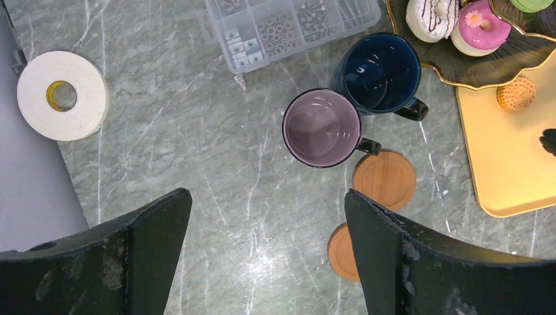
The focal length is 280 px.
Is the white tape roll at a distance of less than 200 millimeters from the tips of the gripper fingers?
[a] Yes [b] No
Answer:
b
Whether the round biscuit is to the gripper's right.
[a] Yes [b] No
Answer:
a
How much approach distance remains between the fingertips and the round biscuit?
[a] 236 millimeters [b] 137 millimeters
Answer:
a
